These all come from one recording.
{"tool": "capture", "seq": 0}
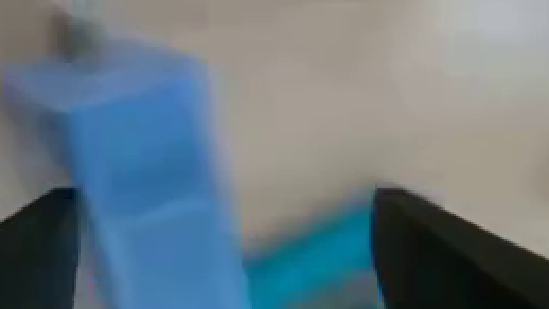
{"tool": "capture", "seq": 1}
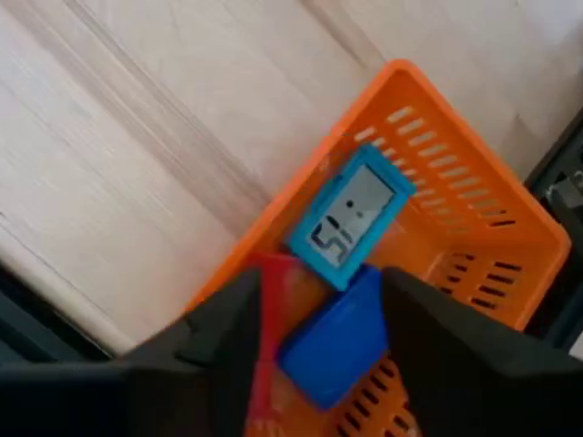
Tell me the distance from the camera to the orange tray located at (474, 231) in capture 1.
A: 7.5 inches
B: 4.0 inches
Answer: A
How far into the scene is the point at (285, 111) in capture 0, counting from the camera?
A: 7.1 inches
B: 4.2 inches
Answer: A
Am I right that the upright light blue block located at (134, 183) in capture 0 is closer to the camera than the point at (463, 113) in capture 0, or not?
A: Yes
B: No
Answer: A
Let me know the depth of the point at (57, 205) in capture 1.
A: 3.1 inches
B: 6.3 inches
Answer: B
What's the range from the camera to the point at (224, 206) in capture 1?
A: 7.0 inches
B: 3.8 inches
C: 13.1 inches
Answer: A
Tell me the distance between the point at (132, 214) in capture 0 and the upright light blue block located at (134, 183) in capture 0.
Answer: 0.2 inches.
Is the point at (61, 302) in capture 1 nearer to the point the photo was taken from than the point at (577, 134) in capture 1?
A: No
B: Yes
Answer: B
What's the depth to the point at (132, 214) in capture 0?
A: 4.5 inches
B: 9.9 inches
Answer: A
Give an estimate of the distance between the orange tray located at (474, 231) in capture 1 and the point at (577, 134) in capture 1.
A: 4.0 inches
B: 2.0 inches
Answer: A
